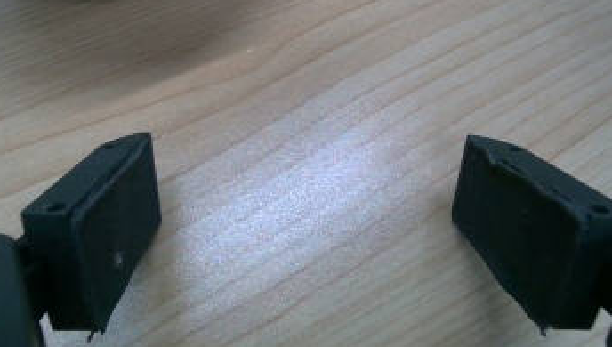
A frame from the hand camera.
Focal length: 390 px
How distant is the surface at (223, 267) from the surface at (522, 346)? (Unit: mm) 75 millimetres
Figure out whether the surface at (522, 346) or the surface at (143, 79) is nearer the camera. the surface at (522, 346)
The surface at (491, 257) and the surface at (162, 95): which of them is farther from the lens? the surface at (162, 95)
How far is it from the surface at (376, 193) over to the surface at (45, 130)? (Unit: mm) 98 millimetres
